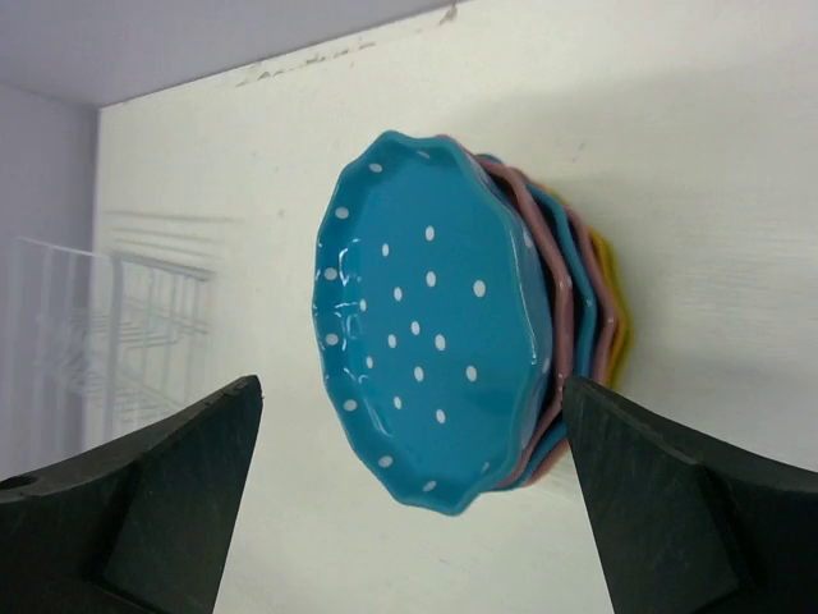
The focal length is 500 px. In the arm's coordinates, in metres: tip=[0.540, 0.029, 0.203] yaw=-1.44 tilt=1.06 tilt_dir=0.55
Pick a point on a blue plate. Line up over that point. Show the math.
Blue plate: at (552, 210)
Going straight down, the gripper lands at: (598, 368)
Offset right in the picture ≈ 0.008 m, after correcting for the viewing angle (in raw pixels, the point is left of the landing spot)
Offset up in the picture ≈ 0.077 m
Picture right, in the arm's axes = (cos(yaw), sin(yaw)) = (cos(-1.44), sin(-1.44)) = (0.130, -0.991)
Picture up, in the arm's axes = (-sin(yaw), cos(yaw)) = (0.991, 0.130)
Move = offset right × picture right + offset up × picture up = 0.008 × (0.130, -0.991) + 0.077 × (0.991, 0.130) = (0.077, 0.002) m
Target = tip + move = (0.540, 0.029) + (0.077, 0.002) = (0.617, 0.031) m
Distance to move = √(0.077² + 0.002²) = 0.077 m
Lined up already (within 0.02 m)? 0.077 ≥ 0.02, so no
